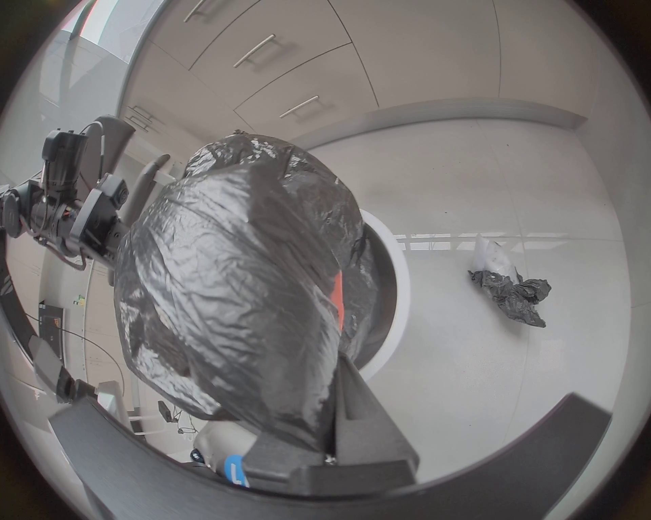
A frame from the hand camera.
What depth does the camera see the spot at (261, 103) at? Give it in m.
It's about 0.442 metres away.

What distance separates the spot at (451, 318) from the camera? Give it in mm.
About 306 millimetres from the camera.

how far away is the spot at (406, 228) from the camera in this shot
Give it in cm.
About 41.0 centimetres from the camera.

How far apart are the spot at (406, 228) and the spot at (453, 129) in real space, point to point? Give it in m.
Roughly 0.407 metres.

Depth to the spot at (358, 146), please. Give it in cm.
57.0 centimetres.

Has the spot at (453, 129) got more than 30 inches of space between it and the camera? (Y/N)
N

